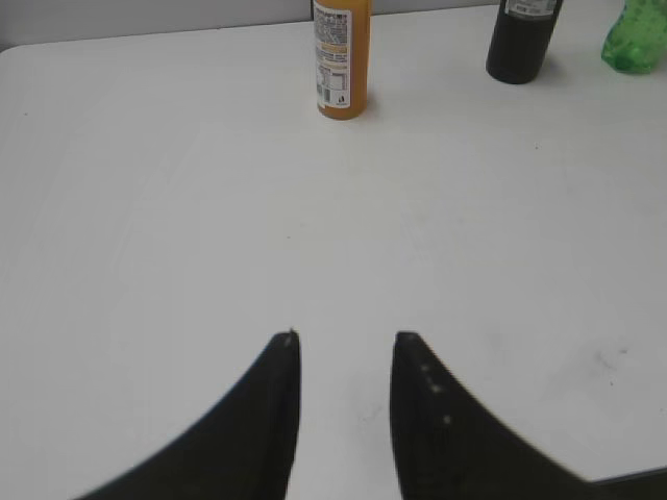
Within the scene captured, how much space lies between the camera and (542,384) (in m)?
0.345

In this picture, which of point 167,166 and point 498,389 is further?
point 167,166

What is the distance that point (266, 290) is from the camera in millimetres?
394

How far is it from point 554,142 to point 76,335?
1.479 feet

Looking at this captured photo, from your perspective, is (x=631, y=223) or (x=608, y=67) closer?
(x=631, y=223)

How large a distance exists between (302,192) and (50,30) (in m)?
0.394

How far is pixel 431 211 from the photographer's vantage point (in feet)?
1.457

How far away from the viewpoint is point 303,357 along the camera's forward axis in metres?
0.358

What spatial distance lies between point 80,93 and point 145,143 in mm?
119

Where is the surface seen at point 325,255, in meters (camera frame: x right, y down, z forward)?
(-0.006, 0.018, 0.414)

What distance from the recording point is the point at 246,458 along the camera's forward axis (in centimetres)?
7.0

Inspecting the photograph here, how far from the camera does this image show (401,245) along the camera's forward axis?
1.382 feet

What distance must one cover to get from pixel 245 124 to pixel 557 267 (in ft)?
1.052

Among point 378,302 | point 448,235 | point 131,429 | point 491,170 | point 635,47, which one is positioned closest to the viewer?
point 131,429

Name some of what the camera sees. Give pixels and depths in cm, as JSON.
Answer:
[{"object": "NFC orange juice", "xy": [341, 57], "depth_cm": 47.3}]

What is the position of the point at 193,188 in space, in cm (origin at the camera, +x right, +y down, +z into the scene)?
(-12.7, -4.1, 46.4)

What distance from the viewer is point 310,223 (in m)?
0.437

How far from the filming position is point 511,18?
525 millimetres
